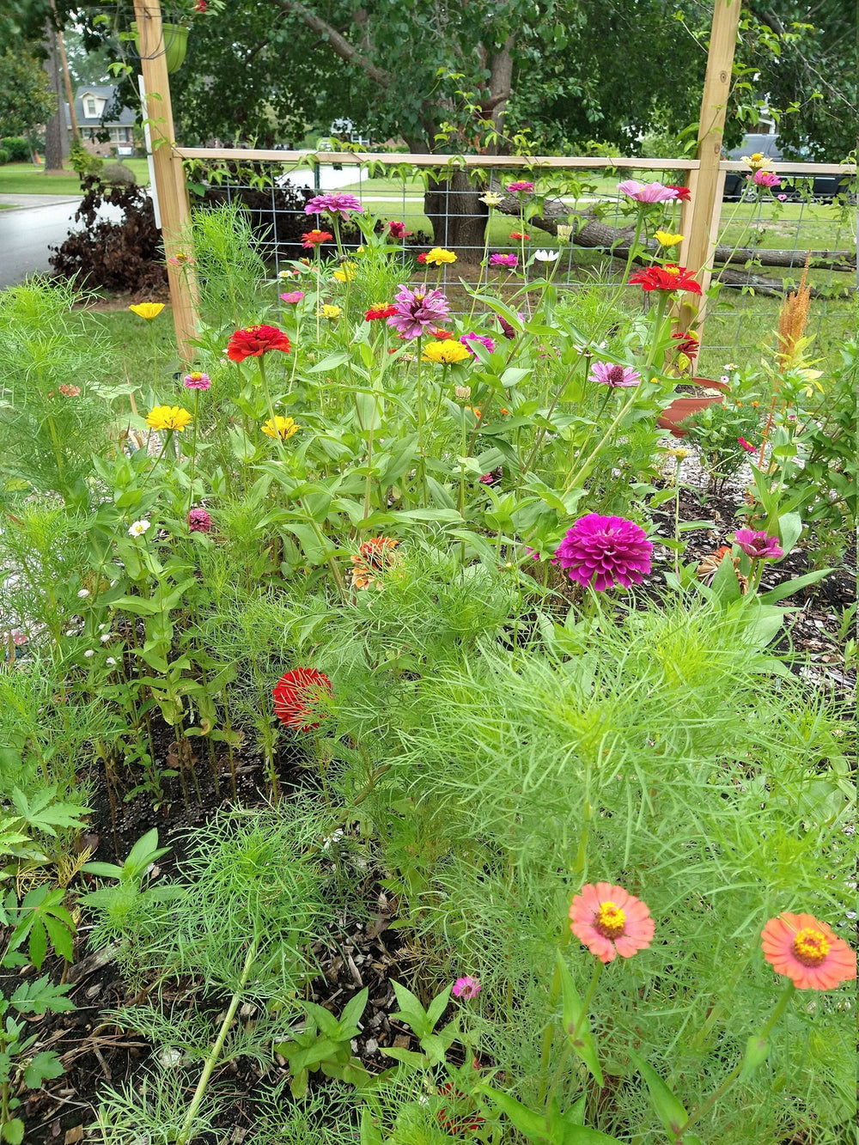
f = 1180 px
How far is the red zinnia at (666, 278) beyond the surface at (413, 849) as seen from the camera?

0.20 meters.

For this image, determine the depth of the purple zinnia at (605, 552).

1.20 meters.

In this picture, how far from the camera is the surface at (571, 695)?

1.08 meters.

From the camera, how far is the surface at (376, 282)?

1.77 meters.

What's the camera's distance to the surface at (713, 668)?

1.10 meters.

